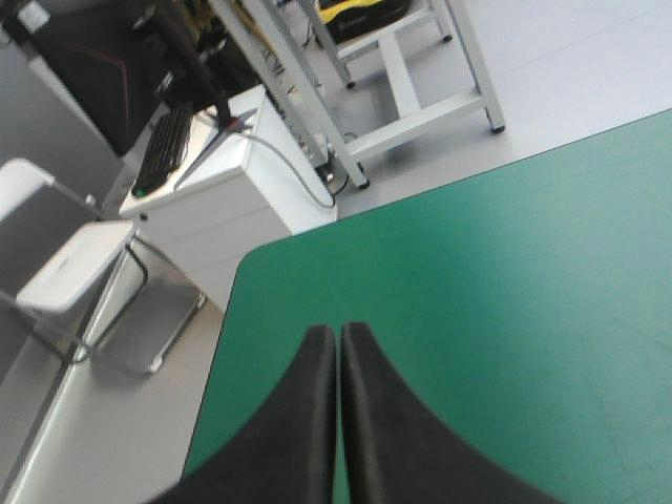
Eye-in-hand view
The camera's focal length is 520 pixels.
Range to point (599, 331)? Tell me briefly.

Point (599, 331) sits about 1.3 ft away.

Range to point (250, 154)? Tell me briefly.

Point (250, 154) sits about 4.7 ft away.

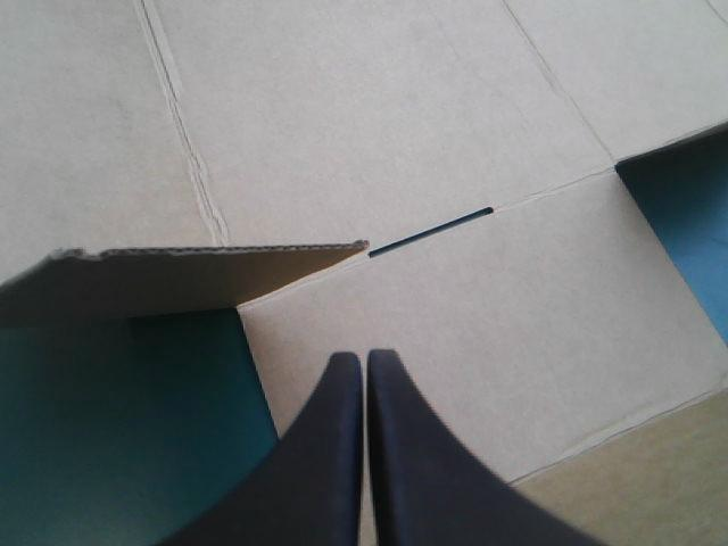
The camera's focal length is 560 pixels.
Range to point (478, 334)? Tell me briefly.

Point (478, 334) sits about 0.8 ft away.

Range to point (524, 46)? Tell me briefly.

Point (524, 46) sits about 0.9 ft away.

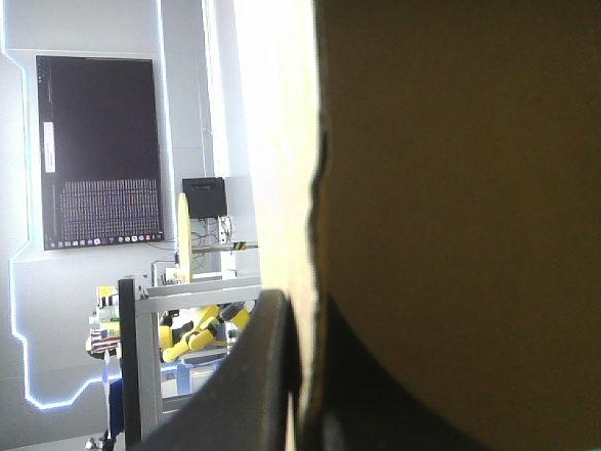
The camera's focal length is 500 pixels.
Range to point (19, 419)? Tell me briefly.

Point (19, 419) sits about 12.1 ft away.

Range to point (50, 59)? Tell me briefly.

Point (50, 59) sits about 12.0 ft away.

